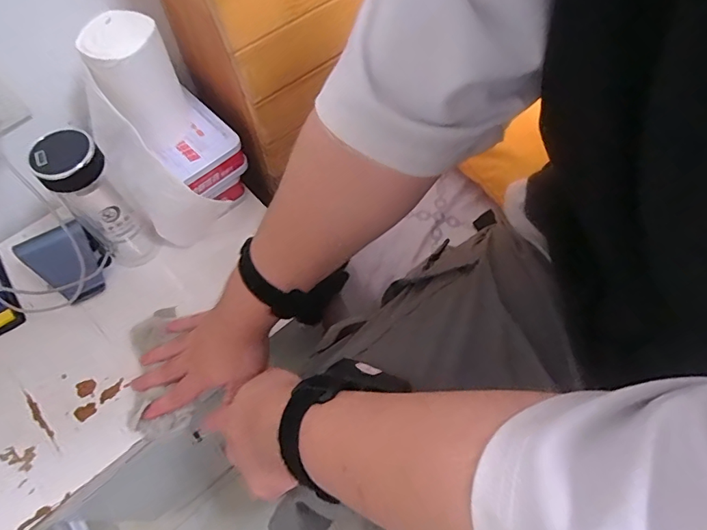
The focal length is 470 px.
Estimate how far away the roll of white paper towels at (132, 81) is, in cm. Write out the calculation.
Endpoints: (99, 14), (176, 143)
Actual size ~ 16.8 cm
Size in pixels = sqrt((176 - 99)**2 + (143 - 14)**2) = 150 px
Depth = focal length * actual size / size in pixels = 470 * 16.8 / 150 = 52.6 cm
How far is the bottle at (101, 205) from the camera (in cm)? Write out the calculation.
Endpoints: (41, 137), (156, 253)
Actual size ~ 18.8 cm
Size in pixels = sqrt((156 - 41)**2 + (253 - 137)**2) = 163 px
Depth = focal length * actual size / size in pixels = 470 * 18.8 / 163 = 54.2 cm
